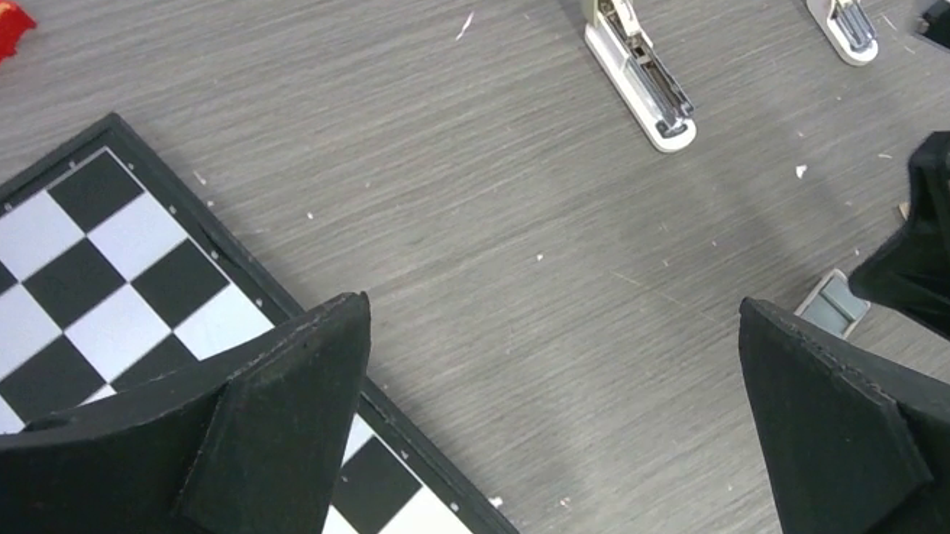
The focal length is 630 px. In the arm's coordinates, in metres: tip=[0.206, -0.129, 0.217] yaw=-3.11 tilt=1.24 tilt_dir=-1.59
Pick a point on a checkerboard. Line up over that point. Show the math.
Checkerboard: pixel (80, 316)
Spot straight below the gripper: (507, 396)
Error right in the image ~ -0.213 m
Error up in the image ~ 0.034 m
Image right, in the arm's axes = (cos(yaw), sin(yaw)) = (cos(-3.11), sin(-3.11)) = (-1.000, -0.032)
Image up, in the arm's axes = (-sin(yaw), cos(yaw)) = (0.032, -1.000)
Move = error right * image right + error up * image up = -0.213 * (-1.000, -0.032) + 0.034 * (0.032, -1.000) = (0.214, -0.027) m
Target = tip + move = (0.206, -0.129) + (0.214, -0.027) = (0.420, -0.156) m
Length of the move = sqrt(0.214**2 + (-0.027)**2) = 0.216 m
Lined up to begin with (within 0.02 m)? 0.216 >= 0.02, so no
